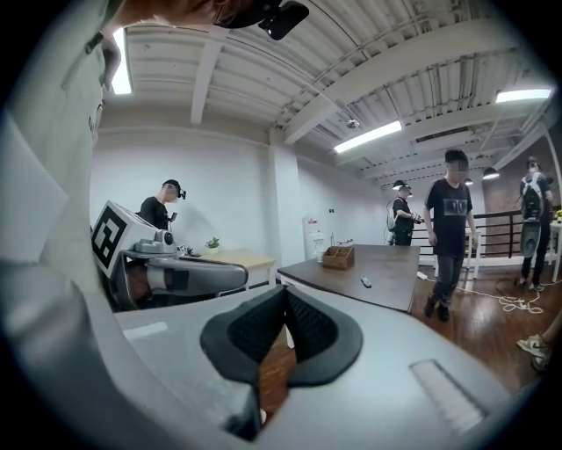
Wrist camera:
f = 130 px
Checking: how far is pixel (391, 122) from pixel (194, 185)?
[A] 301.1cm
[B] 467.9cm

[A] 301.1cm

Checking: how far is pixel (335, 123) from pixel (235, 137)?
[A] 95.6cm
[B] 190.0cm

[B] 190.0cm

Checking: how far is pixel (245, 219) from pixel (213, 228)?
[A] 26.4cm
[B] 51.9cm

[B] 51.9cm

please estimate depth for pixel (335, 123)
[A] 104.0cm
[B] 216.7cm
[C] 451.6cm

[B] 216.7cm

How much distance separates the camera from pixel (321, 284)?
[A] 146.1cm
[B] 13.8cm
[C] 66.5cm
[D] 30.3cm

[C] 66.5cm

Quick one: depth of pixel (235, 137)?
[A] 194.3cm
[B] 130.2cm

[A] 194.3cm

